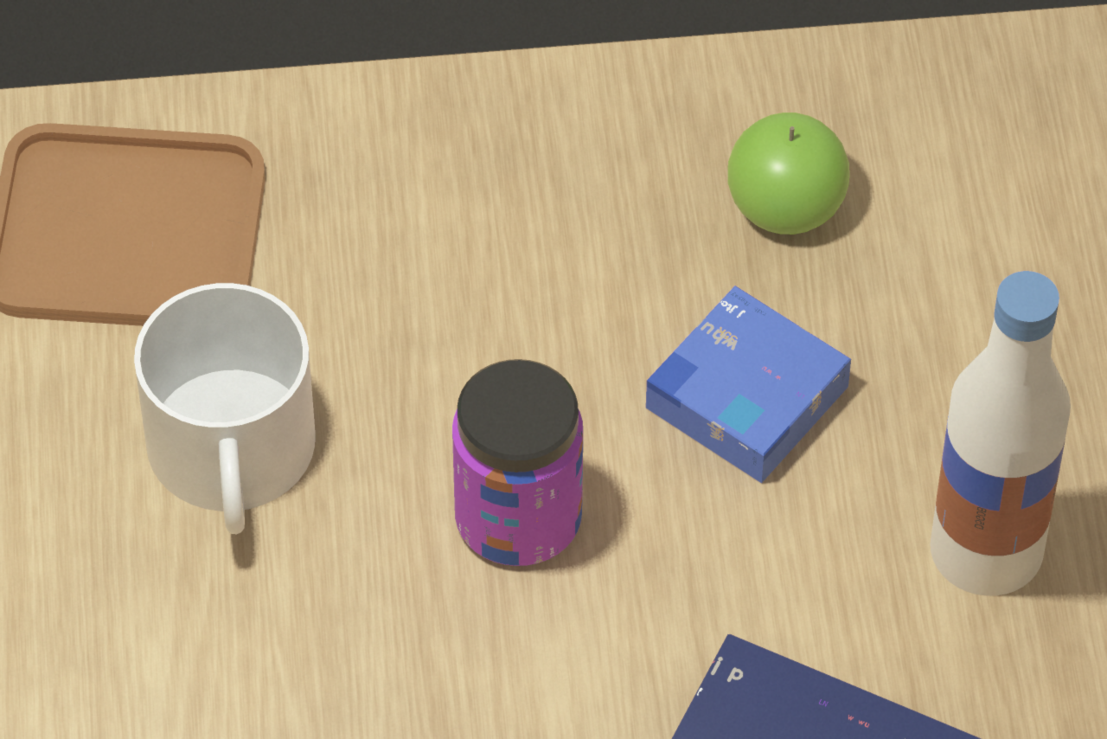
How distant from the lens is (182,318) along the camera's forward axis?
90.08 inches

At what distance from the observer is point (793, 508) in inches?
90.48

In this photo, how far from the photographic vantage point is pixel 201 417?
2324 millimetres

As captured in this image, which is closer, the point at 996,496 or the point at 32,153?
the point at 996,496

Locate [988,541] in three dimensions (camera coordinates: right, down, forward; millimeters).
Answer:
(223, 88, 2224)

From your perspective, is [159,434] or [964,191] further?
[964,191]

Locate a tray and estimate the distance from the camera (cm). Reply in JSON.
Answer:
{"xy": [123, 219], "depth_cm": 239.9}

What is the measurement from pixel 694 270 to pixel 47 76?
1.28 metres

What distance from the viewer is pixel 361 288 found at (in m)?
2.38

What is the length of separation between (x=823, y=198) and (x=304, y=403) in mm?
313

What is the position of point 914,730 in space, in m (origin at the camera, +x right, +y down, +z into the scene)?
(0.183, 0.183, 2.196)

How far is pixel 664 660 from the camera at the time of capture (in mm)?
2246

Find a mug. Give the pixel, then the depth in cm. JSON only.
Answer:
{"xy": [226, 398], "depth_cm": 233.1}

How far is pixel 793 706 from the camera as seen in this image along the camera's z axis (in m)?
2.20

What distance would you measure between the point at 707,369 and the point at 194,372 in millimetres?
277

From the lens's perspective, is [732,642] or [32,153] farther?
[32,153]

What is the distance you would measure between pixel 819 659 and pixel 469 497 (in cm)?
20.1

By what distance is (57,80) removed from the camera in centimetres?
355.0

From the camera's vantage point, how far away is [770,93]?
2453 mm
